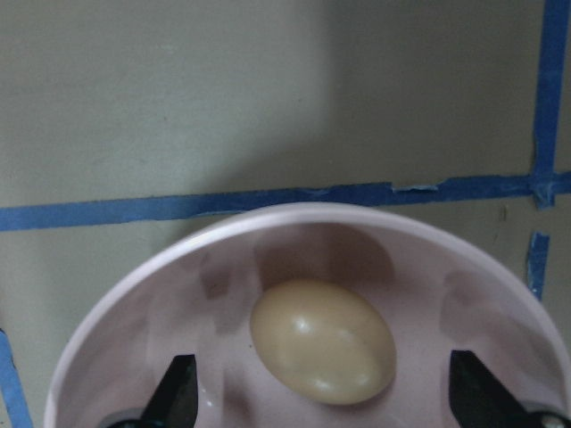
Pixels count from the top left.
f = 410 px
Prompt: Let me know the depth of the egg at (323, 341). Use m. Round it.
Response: 0.15 m

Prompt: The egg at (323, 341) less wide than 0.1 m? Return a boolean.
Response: true

